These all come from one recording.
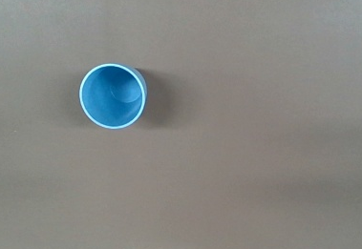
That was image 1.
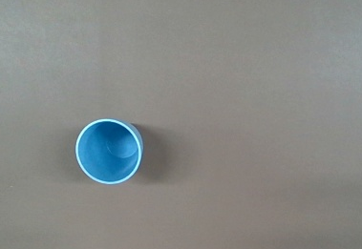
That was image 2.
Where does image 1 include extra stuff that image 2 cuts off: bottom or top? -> bottom
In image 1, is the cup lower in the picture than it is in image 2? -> no
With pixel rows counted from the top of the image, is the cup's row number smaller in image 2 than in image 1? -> no
